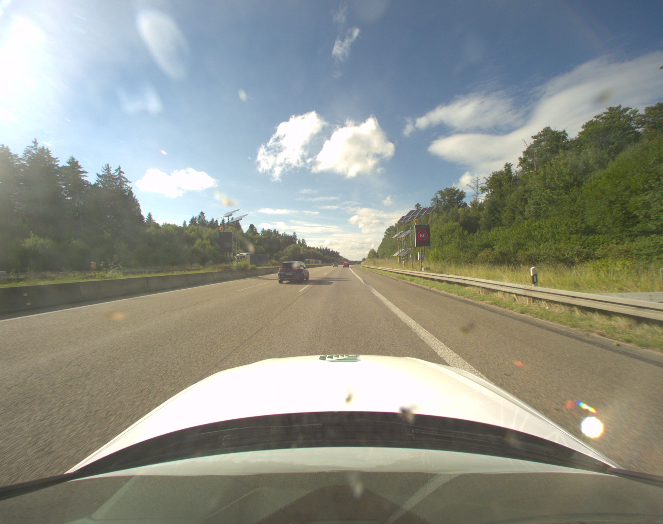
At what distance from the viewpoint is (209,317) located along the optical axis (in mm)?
7136

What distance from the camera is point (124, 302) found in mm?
10172

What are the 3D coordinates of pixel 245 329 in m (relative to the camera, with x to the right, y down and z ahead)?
(-2.06, 1.56, 5.67)

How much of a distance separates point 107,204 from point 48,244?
45.5 metres

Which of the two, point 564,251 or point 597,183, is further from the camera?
point 597,183

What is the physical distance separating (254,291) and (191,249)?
2993 inches

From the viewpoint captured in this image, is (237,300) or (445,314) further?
(237,300)

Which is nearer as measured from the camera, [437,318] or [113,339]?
[113,339]

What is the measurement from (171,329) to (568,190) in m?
49.2

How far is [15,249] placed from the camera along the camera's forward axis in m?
33.3

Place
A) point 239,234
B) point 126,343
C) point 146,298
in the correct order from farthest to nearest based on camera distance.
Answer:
point 239,234
point 146,298
point 126,343

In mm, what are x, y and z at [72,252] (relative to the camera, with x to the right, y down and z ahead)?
(-42589, -1354, 40046)

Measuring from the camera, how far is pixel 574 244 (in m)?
23.5

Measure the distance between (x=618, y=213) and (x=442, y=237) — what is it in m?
27.1

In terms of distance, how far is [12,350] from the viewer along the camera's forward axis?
447 cm

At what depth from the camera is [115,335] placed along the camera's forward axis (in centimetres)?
531

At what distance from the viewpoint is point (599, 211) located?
81.6 feet

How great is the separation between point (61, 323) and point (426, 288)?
14606 millimetres

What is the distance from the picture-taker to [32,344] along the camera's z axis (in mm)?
4780

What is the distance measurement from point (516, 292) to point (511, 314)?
42.7 inches

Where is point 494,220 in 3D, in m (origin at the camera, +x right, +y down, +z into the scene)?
(30.79, -7.77, 48.40)

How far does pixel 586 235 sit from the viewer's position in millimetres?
22623

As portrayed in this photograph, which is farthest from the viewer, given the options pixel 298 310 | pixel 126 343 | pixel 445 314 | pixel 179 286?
pixel 179 286
